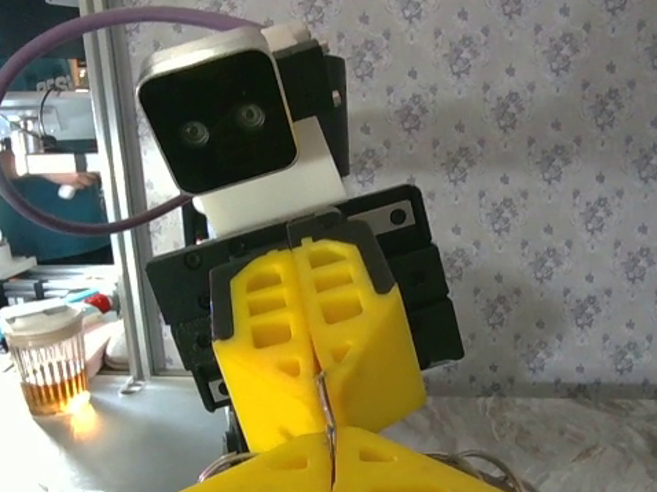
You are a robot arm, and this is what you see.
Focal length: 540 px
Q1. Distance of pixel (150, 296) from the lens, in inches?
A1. 29.7 inches.

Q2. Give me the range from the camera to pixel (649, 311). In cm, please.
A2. 69.9 centimetres.

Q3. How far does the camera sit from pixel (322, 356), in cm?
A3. 12.4 centimetres.

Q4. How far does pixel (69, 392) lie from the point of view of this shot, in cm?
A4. 67.4 centimetres.

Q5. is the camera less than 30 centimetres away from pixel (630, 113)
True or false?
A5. False.

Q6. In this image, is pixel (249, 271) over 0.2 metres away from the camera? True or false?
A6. False.

